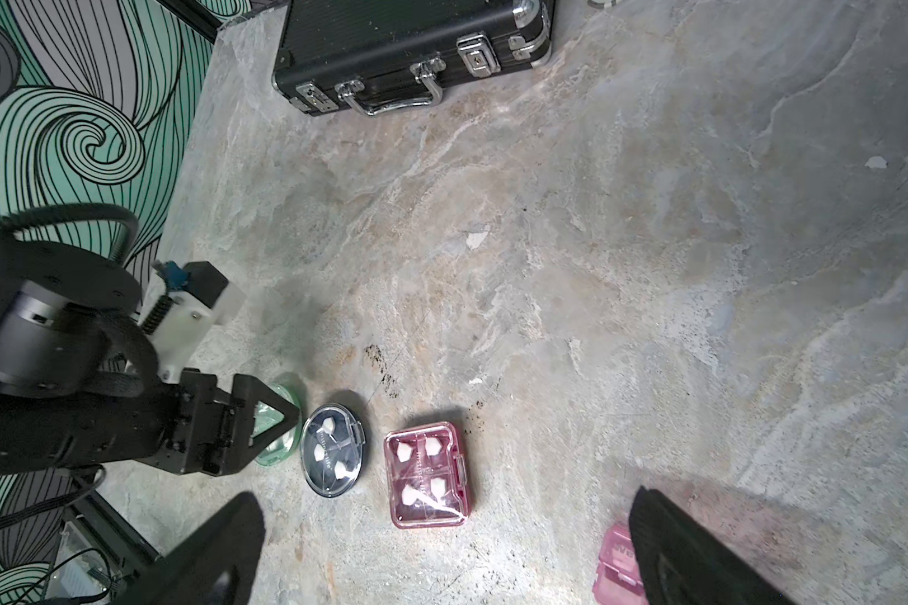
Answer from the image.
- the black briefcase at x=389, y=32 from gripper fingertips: 36.6 cm.
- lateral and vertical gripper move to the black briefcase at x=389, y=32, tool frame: Left by 4.4 cm, then up by 13.6 cm.
